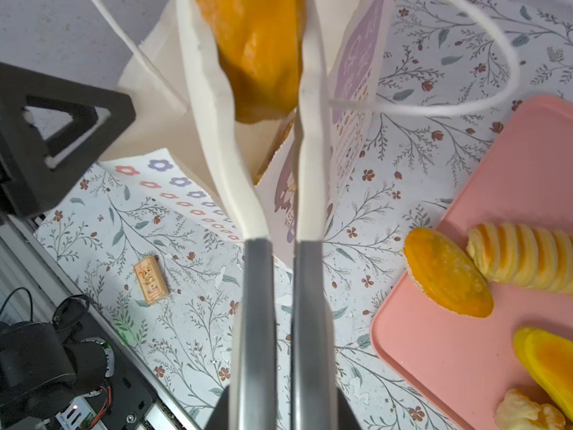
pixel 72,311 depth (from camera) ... 0.454 m
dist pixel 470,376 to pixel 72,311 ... 0.532 m
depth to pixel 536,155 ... 0.400 m
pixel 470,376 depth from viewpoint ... 0.350 m
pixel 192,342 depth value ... 0.420 m
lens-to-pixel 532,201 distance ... 0.387 m
